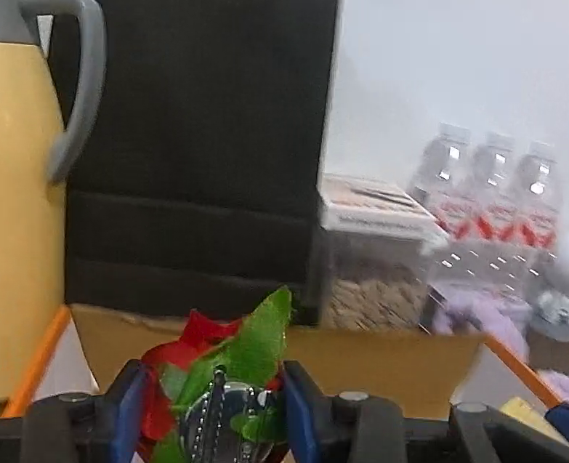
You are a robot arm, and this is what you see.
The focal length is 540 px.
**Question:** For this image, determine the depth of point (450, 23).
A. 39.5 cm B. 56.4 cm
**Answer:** B

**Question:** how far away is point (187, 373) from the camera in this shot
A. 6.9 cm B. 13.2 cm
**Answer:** B

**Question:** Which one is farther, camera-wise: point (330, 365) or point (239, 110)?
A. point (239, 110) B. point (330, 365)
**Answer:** A

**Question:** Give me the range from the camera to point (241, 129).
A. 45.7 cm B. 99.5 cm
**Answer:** A

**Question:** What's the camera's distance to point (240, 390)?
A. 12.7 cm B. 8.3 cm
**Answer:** A

